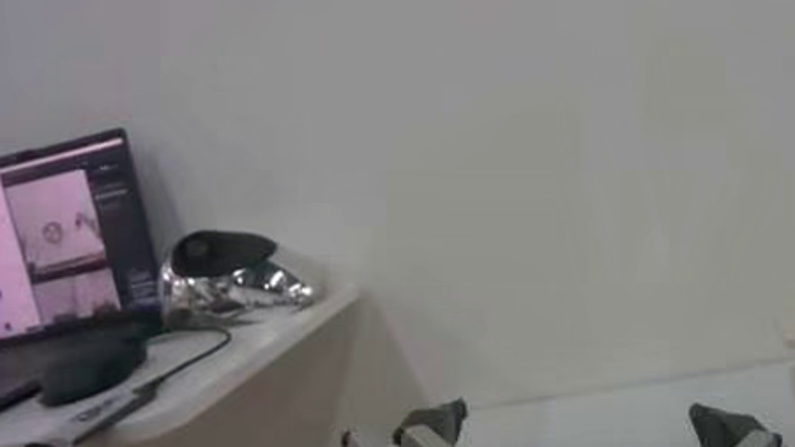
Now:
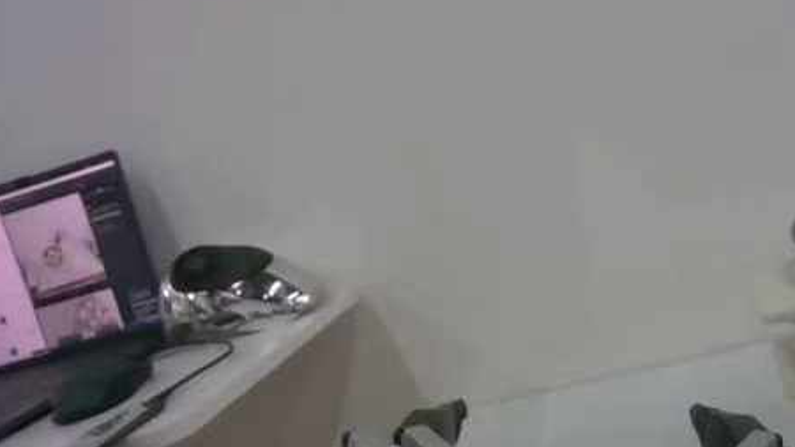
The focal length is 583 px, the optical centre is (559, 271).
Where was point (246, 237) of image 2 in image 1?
[251, 224]
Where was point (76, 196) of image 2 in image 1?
[81, 173]
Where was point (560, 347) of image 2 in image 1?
[564, 355]
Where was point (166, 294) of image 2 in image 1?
[166, 277]
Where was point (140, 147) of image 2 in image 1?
[148, 125]
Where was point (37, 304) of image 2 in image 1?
[34, 280]
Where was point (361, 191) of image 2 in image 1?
[370, 184]
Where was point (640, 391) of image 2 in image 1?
[644, 405]
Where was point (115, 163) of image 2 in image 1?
[123, 141]
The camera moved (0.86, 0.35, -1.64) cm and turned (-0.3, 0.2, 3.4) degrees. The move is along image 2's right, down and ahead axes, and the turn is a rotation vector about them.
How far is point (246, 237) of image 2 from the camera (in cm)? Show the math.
Same point in image 1: (251, 224)
Lens distortion: small
With the camera's turn undone = (251, 224) rotated by (0.3, -0.2, -3.4) degrees = (246, 239)
Shift in y = 239 - 237 = 2 px, too small to triangulate
Estimated depth ~ 75.4 cm
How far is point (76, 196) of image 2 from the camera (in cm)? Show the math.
Same point in image 1: (81, 173)
Lens distortion: small
With the camera's turn undone = (81, 173) rotated by (0.3, -0.2, -3.4) degrees = (72, 198)
Shift in x = 72 - 76 = -4 px, too small to triangulate
Estimated depth ~ 72.1 cm
